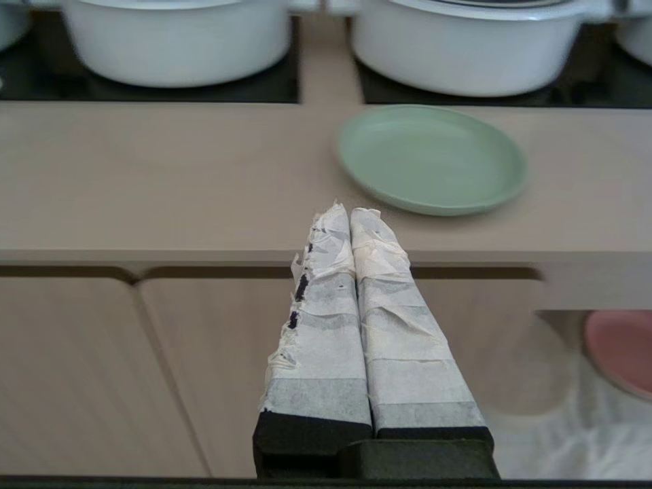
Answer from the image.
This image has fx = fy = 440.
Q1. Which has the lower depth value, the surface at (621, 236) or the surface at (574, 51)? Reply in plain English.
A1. The surface at (621, 236), it seems.

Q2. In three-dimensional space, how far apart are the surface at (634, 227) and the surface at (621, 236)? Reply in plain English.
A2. ~0.023 metres

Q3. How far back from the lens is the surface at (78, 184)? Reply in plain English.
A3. Maybe 0.445 metres.

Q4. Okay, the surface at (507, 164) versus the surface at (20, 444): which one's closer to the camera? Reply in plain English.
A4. Looks like the surface at (507, 164).

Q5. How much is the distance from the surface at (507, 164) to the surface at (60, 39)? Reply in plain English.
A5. About 0.686 metres apart.

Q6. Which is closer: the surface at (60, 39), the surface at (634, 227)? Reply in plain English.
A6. It's the surface at (634, 227).

